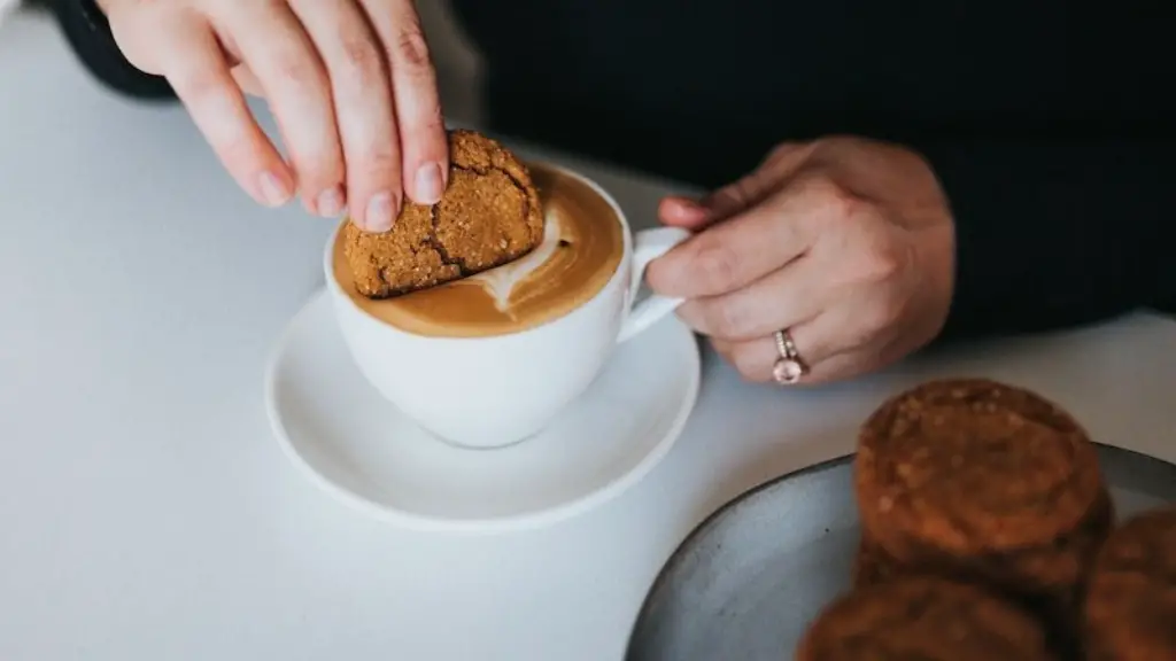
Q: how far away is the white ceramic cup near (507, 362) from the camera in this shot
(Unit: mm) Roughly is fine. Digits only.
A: 590
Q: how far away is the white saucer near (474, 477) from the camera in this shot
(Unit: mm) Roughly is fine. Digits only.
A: 627
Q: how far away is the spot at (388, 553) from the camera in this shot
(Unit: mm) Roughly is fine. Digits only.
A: 602
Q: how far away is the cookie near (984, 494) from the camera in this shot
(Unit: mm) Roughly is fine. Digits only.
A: 501
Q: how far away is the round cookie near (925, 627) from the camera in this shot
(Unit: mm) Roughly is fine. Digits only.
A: 476
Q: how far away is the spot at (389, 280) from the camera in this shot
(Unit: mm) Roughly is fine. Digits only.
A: 600
